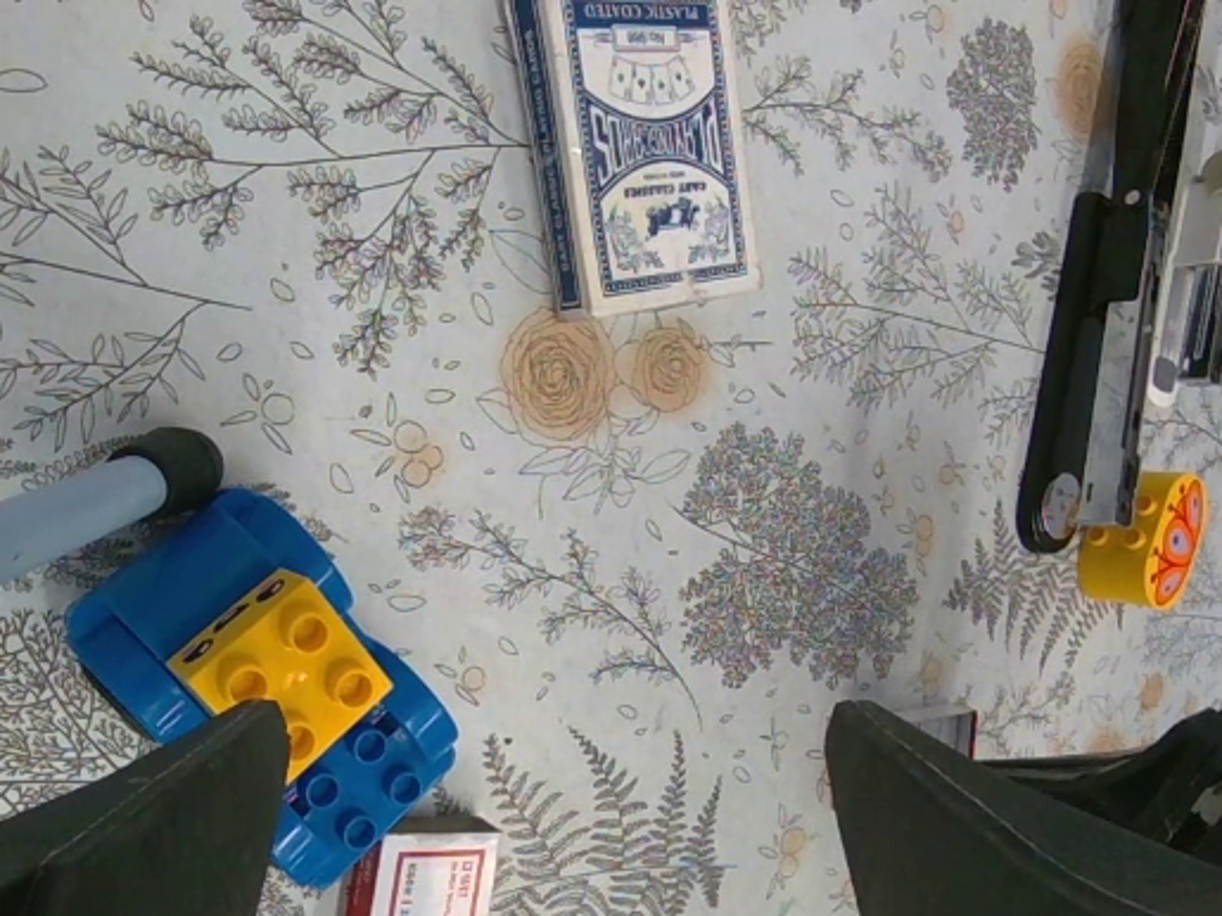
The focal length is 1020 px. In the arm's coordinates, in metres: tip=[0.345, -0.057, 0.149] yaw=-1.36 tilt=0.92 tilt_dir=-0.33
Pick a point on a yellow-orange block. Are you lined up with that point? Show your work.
Yellow-orange block: pixel (281, 651)
Going straight down, the gripper lands at: (352, 631)
Gap right in the image ≈ -0.015 m
Gap up in the image ≈ -0.003 m
Image right, in the arm's axes = (cos(yaw), sin(yaw)) = (cos(-1.36), sin(-1.36)) = (0.209, -0.978)
Image up, in the arm's axes = (-sin(yaw), cos(yaw)) = (0.978, 0.209)
Move = gap right * image right + gap up * image up = -0.015 * (0.209, -0.978) + (-0.003) * (0.978, 0.209) = (-0.006, 0.014) m
New position = tip + move = (0.345, -0.057) + (-0.006, 0.014) = (0.339, -0.043) m
Distance to move = sqrt((-0.006)^2 + 0.014^2) = 0.015 m
Lined up (within 0.02 m)? 0.015 < 0.02, so yes
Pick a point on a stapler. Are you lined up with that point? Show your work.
Stapler: pixel (1161, 236)
Going straight down, the gripper lands at: (352, 631)
Gap right in the image ≈ 0.364 m
Gap up in the image ≈ 0.130 m
Image right, in the arm's axes = (cos(yaw), sin(yaw)) = (cos(-1.36), sin(-1.36)) = (0.209, -0.978)
Image up, in the arm's axes = (-sin(yaw), cos(yaw)) = (0.978, 0.209)
Move = gap right * image right + gap up * image up = 0.364 * (0.209, -0.978) + 0.130 * (0.978, 0.209) = (0.203, -0.329) m
New position = tip + move = (0.345, -0.057) + (0.203, -0.329) = (0.548, -0.386) m
Distance to move = sqrt(0.203^2 + (-0.329)^2) = 0.387 m
Lined up (within 0.02 m)? 0.387 >= 0.02, so no
